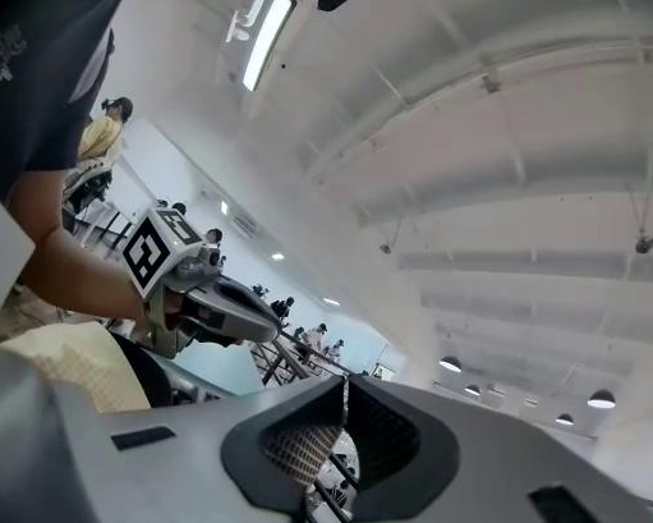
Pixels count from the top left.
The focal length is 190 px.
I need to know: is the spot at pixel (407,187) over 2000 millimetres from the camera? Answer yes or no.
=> Yes
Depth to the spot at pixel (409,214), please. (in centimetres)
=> 295.8 centimetres
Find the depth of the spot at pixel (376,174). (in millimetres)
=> 2915 millimetres
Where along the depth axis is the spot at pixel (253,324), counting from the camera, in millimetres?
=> 204 millimetres
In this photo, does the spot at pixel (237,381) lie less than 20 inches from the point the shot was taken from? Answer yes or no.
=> No
